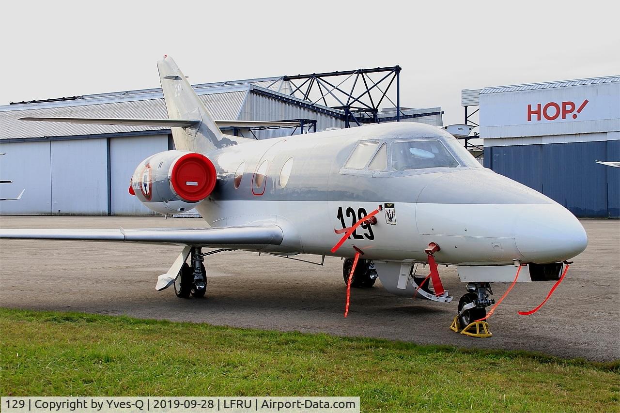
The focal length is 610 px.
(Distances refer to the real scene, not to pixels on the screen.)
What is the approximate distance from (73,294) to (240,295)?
2838mm

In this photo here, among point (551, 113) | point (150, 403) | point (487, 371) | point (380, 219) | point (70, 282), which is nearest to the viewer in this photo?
point (150, 403)

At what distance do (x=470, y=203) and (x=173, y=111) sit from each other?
913 cm

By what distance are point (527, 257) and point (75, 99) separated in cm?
5303

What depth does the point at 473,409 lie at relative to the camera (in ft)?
14.6

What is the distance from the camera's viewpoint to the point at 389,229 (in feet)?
24.5

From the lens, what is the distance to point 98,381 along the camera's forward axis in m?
4.90

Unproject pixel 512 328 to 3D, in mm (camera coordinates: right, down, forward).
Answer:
(2539, 1526, 7719)

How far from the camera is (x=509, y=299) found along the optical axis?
9.91m

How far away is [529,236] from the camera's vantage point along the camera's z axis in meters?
6.16

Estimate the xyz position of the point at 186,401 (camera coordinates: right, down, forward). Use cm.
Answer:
(-91, 143, 452)

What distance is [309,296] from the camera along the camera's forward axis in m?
10.5

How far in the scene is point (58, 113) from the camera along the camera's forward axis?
46812 millimetres

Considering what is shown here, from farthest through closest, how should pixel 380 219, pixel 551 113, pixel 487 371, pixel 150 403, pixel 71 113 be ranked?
pixel 71 113
pixel 551 113
pixel 380 219
pixel 487 371
pixel 150 403

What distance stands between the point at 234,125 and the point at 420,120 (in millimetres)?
38385

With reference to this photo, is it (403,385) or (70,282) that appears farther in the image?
(70,282)

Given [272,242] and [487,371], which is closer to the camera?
[487,371]

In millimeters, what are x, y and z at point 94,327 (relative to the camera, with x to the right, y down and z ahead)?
(-2612, 1466, 7441)

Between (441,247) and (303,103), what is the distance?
36.2 metres

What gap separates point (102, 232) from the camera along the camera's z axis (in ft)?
30.0

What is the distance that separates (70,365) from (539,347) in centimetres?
477

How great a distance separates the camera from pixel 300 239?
29.4 ft

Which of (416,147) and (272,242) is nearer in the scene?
(416,147)
